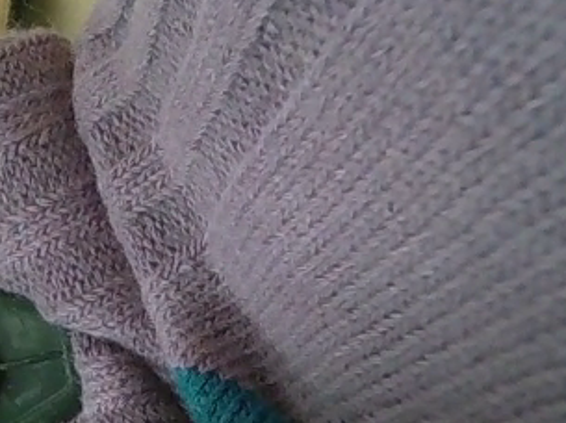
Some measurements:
From the lens, the spot at (208, 229) is about 7.9 centimetres away.
The distance from the spot at (281, 104) to the spot at (112, 331) is 3.6 centimetres.
The depth of the spot at (112, 331) is 8.4 centimetres.
By my estimate, the spot at (140, 45) is 8.2 centimetres from the camera.
The spot at (192, 39) lies at a distance from the spot at (208, 229) of about 2.0 centimetres.
A straight line from the spot at (140, 45) to the spot at (147, 292) would be 2.8 centimetres long.
The spot at (192, 39) appears at a camera distance of 7.4 centimetres.
